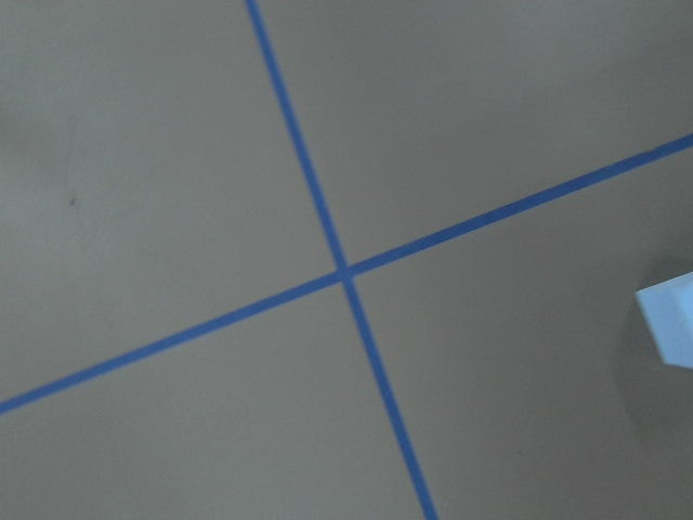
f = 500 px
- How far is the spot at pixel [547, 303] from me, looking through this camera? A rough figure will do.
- 42 cm
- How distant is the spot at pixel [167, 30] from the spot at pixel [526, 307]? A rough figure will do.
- 41 cm
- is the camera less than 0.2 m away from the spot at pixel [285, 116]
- Nope
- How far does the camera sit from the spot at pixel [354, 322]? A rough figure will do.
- 43 cm
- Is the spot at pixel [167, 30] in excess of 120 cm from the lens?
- Nope
